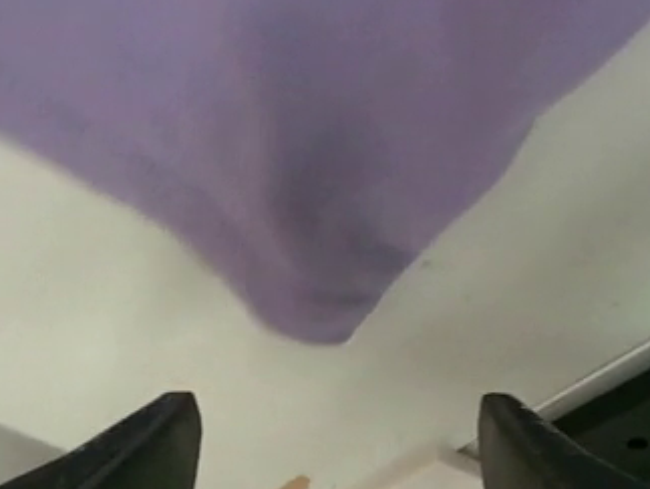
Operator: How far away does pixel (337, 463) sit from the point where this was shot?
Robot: 295 mm
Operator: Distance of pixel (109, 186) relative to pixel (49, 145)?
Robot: 17 mm
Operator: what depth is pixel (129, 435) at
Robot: 118 mm
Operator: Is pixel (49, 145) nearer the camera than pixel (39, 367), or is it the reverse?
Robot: Pixel (49, 145)
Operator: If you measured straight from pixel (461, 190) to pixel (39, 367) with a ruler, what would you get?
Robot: 174 mm
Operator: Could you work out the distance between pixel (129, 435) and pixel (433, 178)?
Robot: 97 mm
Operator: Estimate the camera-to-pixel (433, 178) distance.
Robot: 184 mm
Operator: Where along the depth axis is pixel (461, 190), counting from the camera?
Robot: 186 mm
